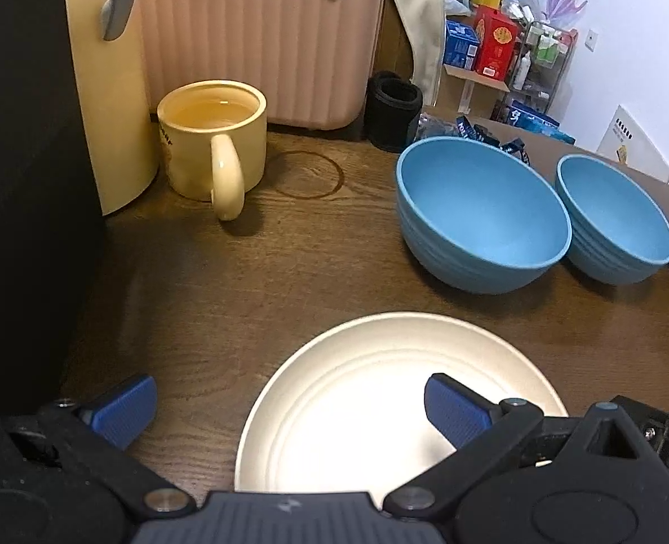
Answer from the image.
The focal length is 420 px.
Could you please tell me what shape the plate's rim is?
The plate's rim is round.

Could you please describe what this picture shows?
A gripper with blue pads is held over a wooden surface with a plate, two bowls and a mug on it, with assorted household items in the background.

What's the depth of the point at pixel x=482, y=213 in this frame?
372 millimetres

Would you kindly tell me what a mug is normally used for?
Holding drinks

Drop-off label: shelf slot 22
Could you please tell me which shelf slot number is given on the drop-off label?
The label gives shelf slot 22.

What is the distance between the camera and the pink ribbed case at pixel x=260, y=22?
346 millimetres

